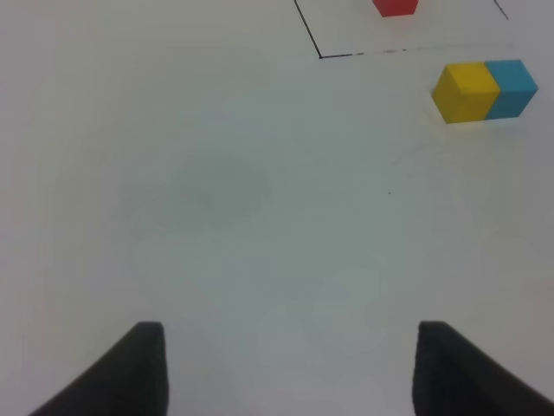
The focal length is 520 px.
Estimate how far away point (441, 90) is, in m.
0.49
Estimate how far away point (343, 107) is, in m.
0.48
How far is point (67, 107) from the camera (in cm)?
45.7
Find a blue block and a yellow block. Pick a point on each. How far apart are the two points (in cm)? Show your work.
Blue block: at (513, 87), depth ~ 46.7 cm
Yellow block: at (466, 91), depth ~ 45.9 cm
Gap across the image ~ 4.5 cm
Depth gap = 46.7 - 45.9 = 0.8 cm
Straight-line distance = sqrt(gap across the image**2 + depth gap**2) = sqrt(4.5**2 + 0.8**2) = 4.6 cm
